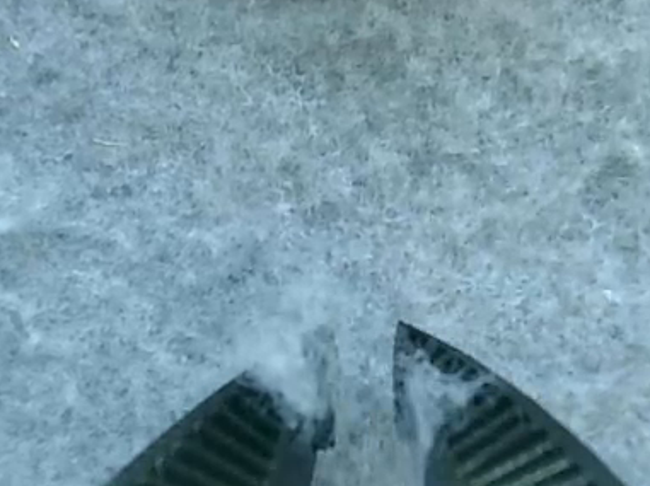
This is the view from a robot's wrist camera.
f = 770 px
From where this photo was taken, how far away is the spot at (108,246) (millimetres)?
137 millimetres

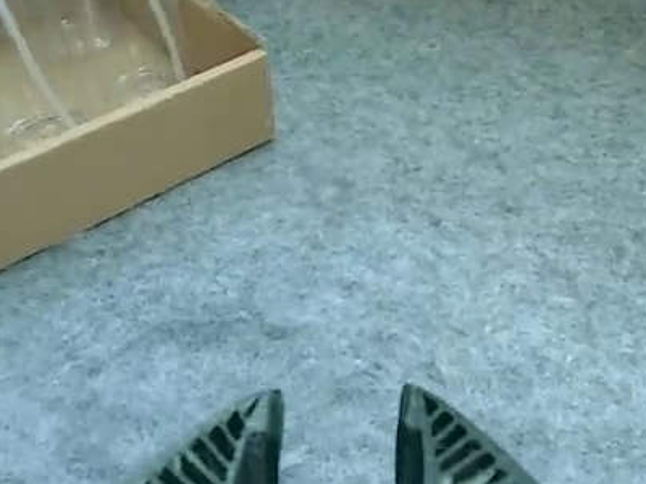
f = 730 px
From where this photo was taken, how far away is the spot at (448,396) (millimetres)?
215 millimetres

